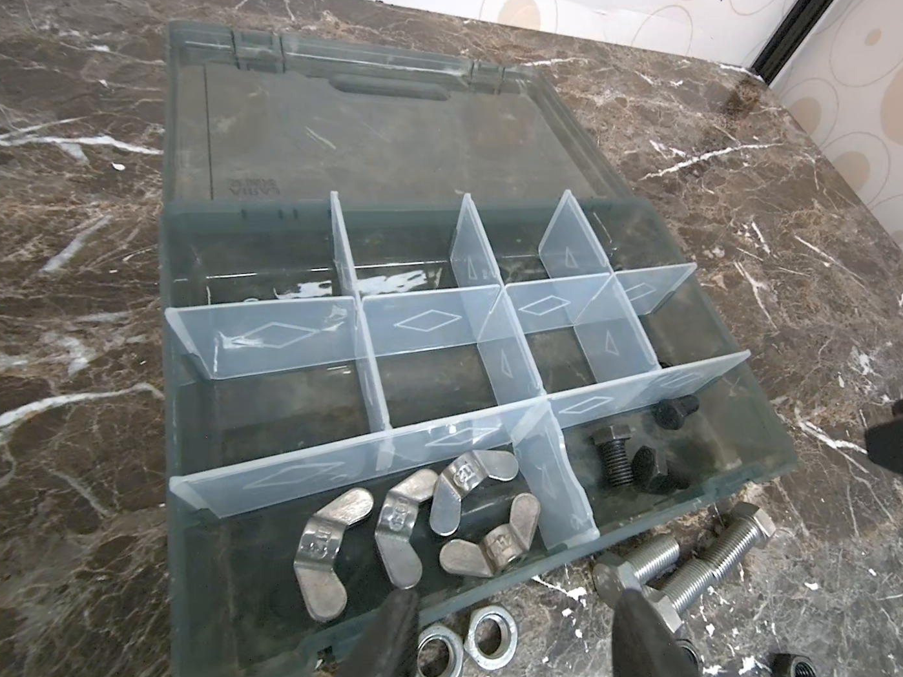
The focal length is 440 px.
(1) In the wrist camera image, what side-to-side and up-down translation aligns the tool tip with the black nut at <796, 676>, in mm?
Solution: Right 154 mm; down 156 mm
(2) How far should the hand move laterally to line up with the lid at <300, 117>, in mm?
Solution: Left 153 mm
(3) In the approach direction, what's the distance between the fingertips and the black nut at <796, 676>, in mm?
Solution: 78 mm
(4) How far to go forward till I'm level with the lid, in mm?
Solution: 305 mm
